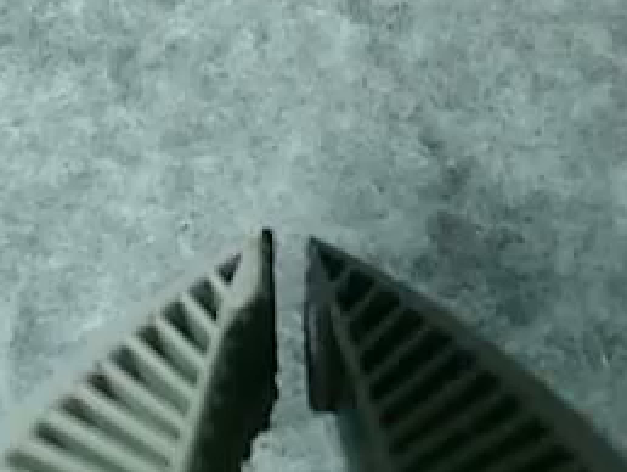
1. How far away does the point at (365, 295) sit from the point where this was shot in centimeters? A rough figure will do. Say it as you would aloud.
thirteen centimetres
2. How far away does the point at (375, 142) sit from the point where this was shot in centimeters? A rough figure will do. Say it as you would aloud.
sixteen centimetres
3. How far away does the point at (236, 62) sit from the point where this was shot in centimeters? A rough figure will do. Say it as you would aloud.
seventeen centimetres
